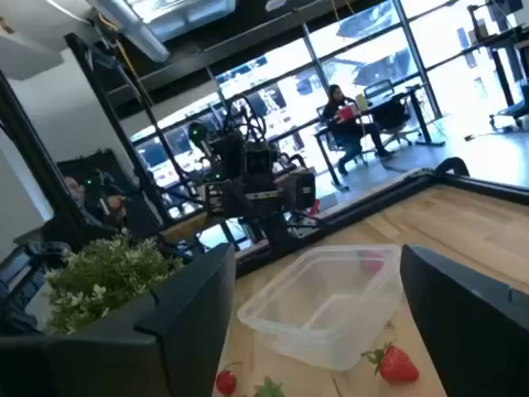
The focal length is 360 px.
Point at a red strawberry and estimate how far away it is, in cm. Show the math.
Pixel: (391, 362)
Endpoints: (380, 373), (406, 354)
Span in the image = sqrt((406 - 380)^2 + (373 - 354)^2) = 32 px
True span: about 3.0 cm
Distance = focal length * true span / span in the image = 360 * 3.0 / 32 = 33.8 cm
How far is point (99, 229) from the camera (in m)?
0.71
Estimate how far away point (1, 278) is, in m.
0.70
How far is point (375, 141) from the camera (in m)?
4.49
